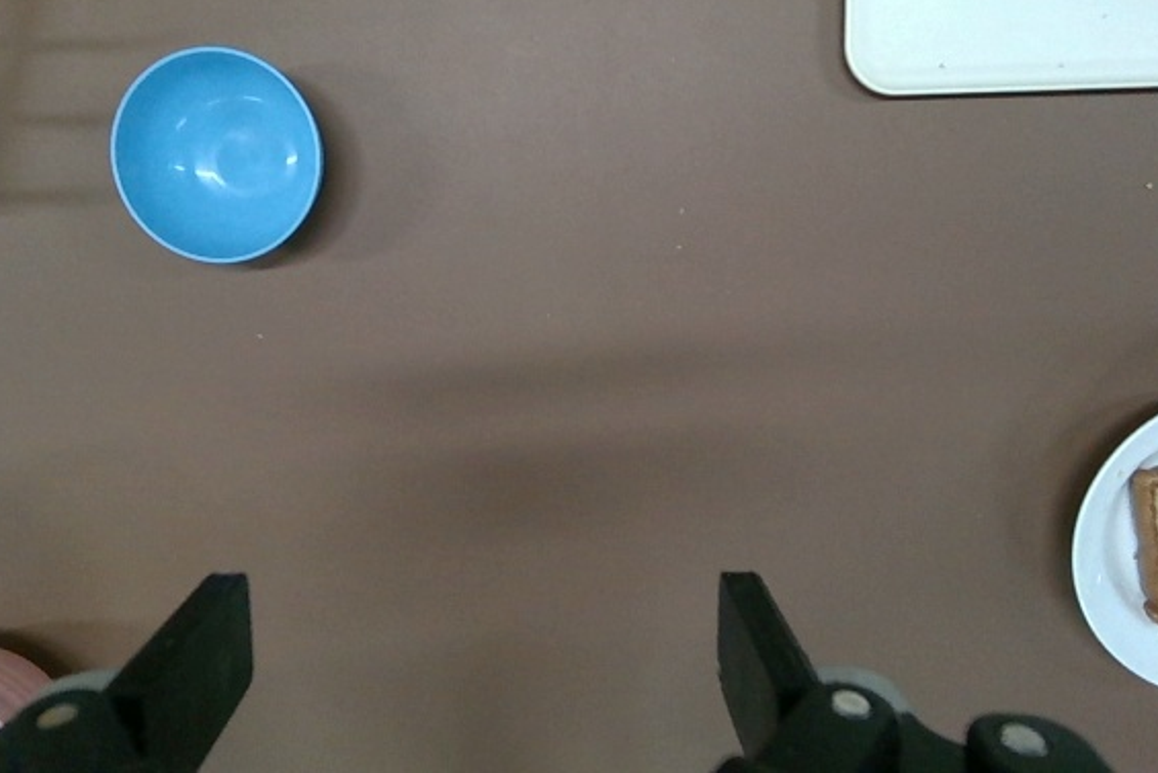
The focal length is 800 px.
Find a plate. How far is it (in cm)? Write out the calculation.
Location: (1152, 651)
Edges: (1129, 437), (1129, 667)
Apparent size = 667 − 437 = 230 px
Physical size ≈ 16.5 cm
Distance from the camera = focal length × physical size / apparent size = 800 × 16.5 / 230 = 57.4 cm
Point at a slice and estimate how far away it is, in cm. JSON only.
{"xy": [1156, 486], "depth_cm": 52.8}
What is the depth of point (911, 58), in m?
0.522
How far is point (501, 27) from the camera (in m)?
0.530
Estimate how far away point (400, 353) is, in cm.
56.0
